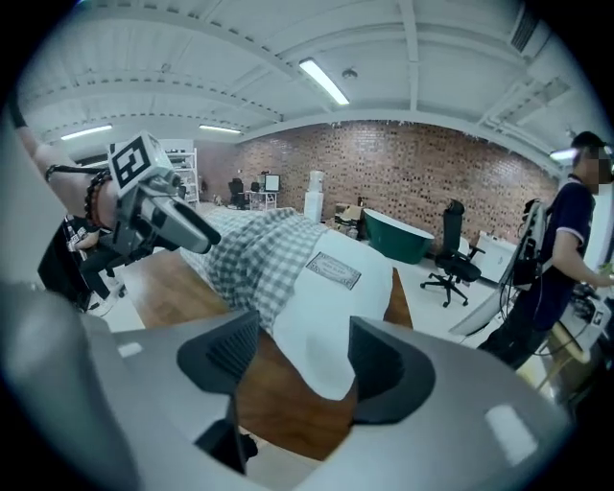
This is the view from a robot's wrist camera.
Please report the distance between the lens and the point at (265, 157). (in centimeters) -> 366.0 centimeters.
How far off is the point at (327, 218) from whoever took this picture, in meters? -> 3.288 meters.
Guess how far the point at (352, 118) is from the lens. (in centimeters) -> 237.8 centimeters.
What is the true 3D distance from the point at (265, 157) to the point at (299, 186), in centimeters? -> 142.9 centimeters.
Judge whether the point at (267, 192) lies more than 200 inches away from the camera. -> No.
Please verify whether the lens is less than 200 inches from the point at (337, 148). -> Yes.
